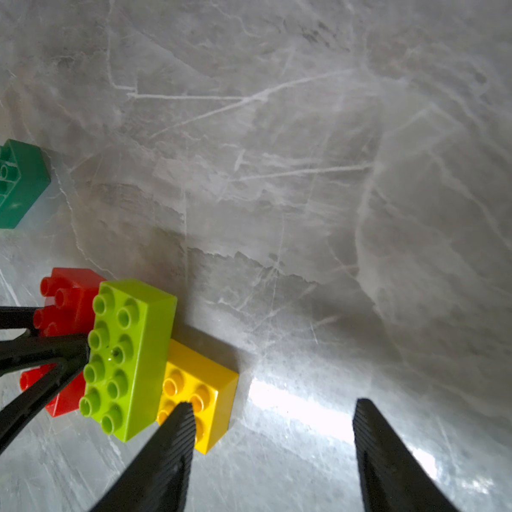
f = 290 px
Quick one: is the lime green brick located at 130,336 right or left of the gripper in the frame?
Left
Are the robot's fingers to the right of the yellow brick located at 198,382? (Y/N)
Y
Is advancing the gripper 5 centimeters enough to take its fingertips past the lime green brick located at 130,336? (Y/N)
Y
